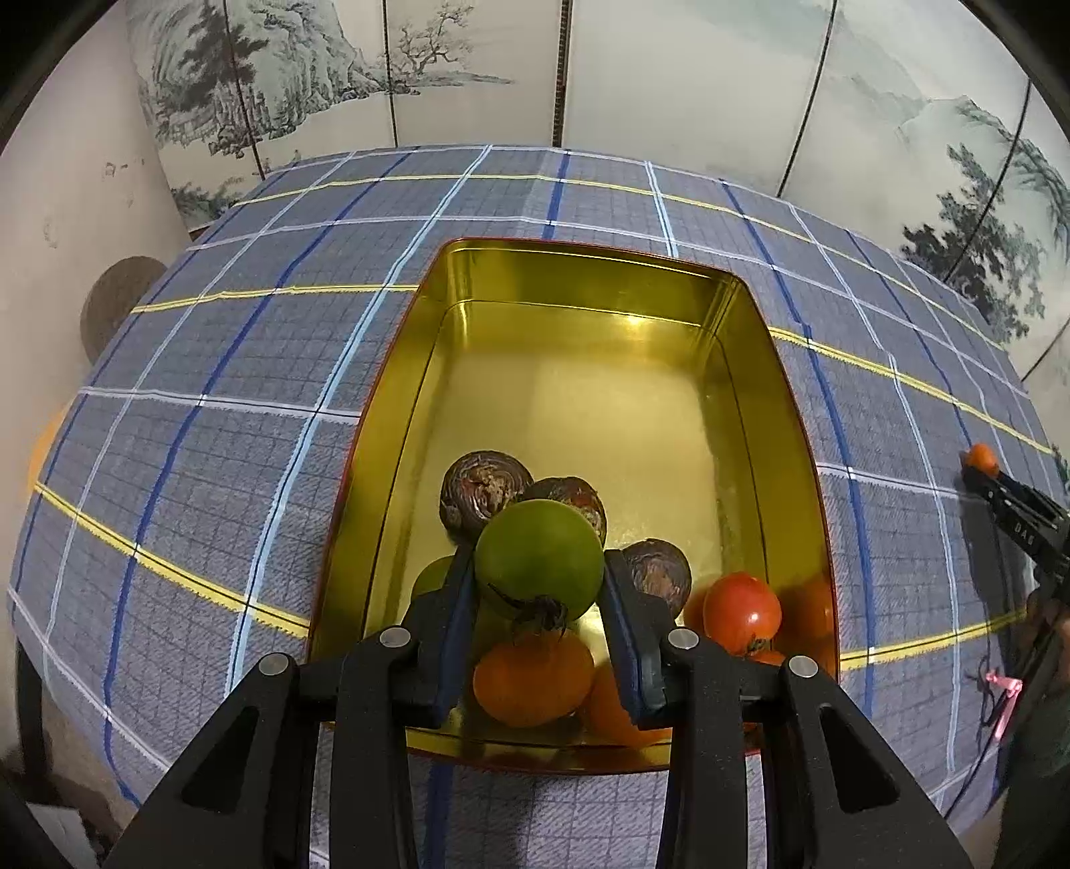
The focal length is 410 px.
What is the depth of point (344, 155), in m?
0.438
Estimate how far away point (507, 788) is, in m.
0.119
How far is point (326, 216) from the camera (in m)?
0.324
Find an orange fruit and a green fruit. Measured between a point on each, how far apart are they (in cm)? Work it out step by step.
Orange fruit: pixel (603, 713), depth ≈ 11.5 cm
Green fruit: pixel (536, 553), depth ≈ 9.7 cm
Difference across the image ≈ 6.6 cm
Depth difference = 11.5 − 9.7 = 1.8 cm
Straight-line distance = √(difference across the image² + depth difference²) = √(6.6² + 1.8²) = 6.8 cm
